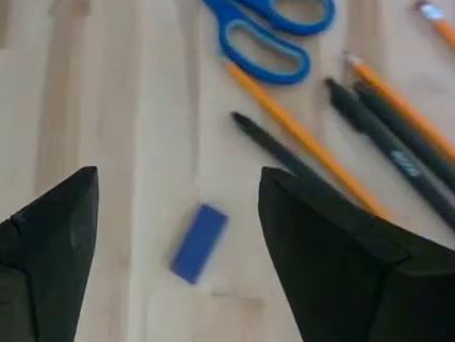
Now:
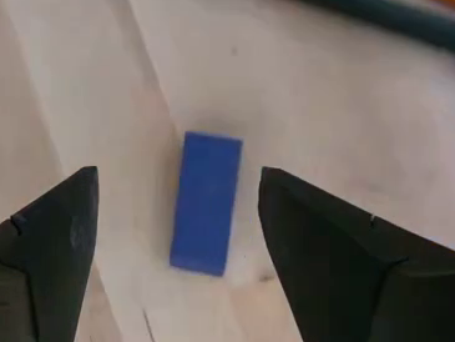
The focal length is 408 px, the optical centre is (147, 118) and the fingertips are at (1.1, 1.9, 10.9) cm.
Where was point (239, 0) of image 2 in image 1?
[254, 152]
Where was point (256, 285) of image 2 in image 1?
[210, 296]
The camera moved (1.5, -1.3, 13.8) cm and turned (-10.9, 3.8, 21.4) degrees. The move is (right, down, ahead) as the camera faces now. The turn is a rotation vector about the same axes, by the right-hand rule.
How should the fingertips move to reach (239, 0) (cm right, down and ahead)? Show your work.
In image 1: (254, 152)
Lens distortion: small
Without the rotation = (254, 152) rotated by (10.9, -3.8, -21.4) degrees = (218, 40)
Shift in y = 40 - 0 = 40 px
Pixels from centre = 40 - 118 = -78 px
Depth = (focal length * move down - pixels from centre * move ahead) / shift = (408 * (-1.3) - (-78) * 13.8) / 40 = (-530.4 - (-1076.4)) / 40 = 546 / 40 = 13.7 cm
Right of the camera = (x - centre x) * depth / focal length = (239 - 147) * 13.7 / 408 = 3.1 cm
Down from the camera = (y - centre y) * depth / focal length = (0 - 118) * 13.7 / 408 = -4.0 cm
From the fingertips = (right, down, depth) - fingertips = (3.1, -4.0, 13.7) - (1.1, 1.9, 10.9) = (2.0, -5.9, 2.8) cm
Would closing now pinch that exact spot? no
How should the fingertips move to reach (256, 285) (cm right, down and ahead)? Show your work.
In image 1: (210, 296)
Lens distortion: small
Without the rotation = (210, 296) rotated by (10.9, -3.8, -21.4) degrees = (223, 183)
Shift in y = 183 - 285 = -102 px
Pixels from centre = 183 - 118 = 65 px
Depth = (focal length * move down - pixels from centre * move ahead) / shift = (408 * (-1.3) - 65 * 13.8) / (-102) = (-530.4 - 897) / (-102) = -1427.4 / (-102) = 14.0 cm
Right of the camera = (x - centre x) * depth / focal length = (256 - 147) * 14.0 / 408 = 3.7 cm
Down from the camera = (y - centre y) * depth / focal length = (285 - 118) * 14.0 / 408 = 5.7 cm
From the fingertips = (right, down, depth) - fingertips = (3.7, 5.7, 14.0) - (1.1, 1.9, 10.9) = (2.6, 3.8, 3.1) cm
Would closing now pinch that exact spot? no
